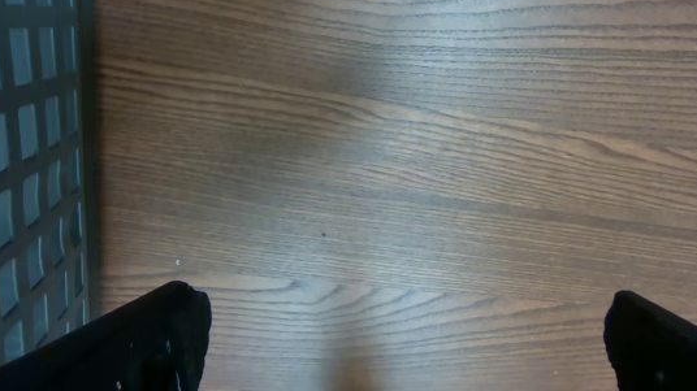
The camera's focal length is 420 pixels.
In the plane at right angles to the fingers, the tool must move to align with the dark grid basket at (42, 107) by 18.7 cm left and 0.1 cm up.
The axial distance from the jaws to the dark grid basket at (42, 107) is 13.4 cm.
